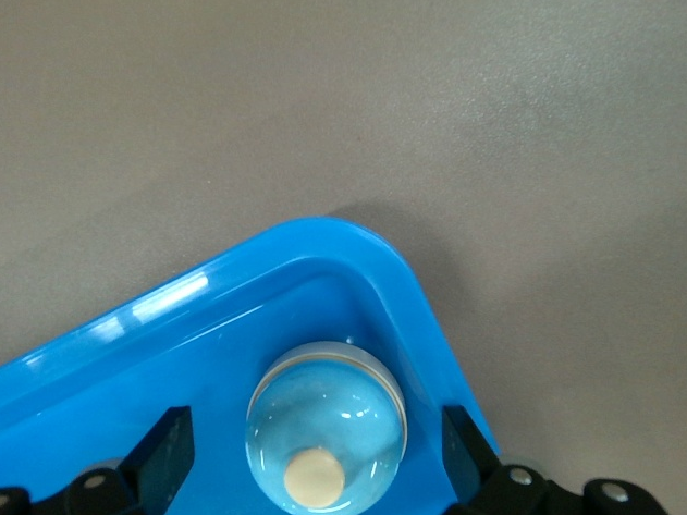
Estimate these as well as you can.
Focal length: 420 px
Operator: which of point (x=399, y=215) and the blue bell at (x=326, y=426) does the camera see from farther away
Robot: Point (x=399, y=215).
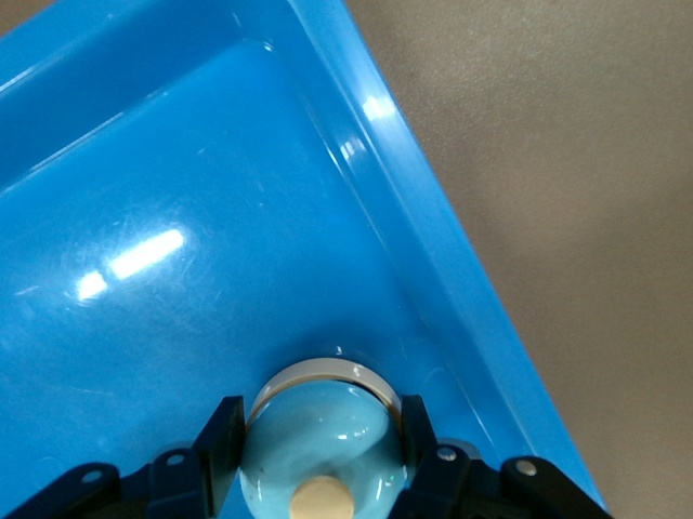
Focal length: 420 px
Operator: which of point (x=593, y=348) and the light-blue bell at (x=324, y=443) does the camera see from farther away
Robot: Point (x=593, y=348).
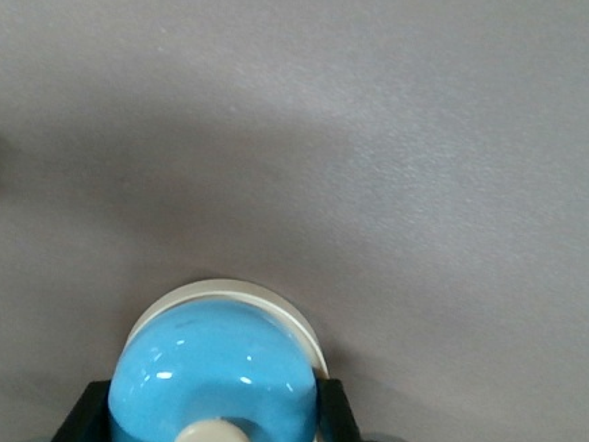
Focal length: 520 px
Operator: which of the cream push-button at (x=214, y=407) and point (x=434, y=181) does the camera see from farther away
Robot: Point (x=434, y=181).
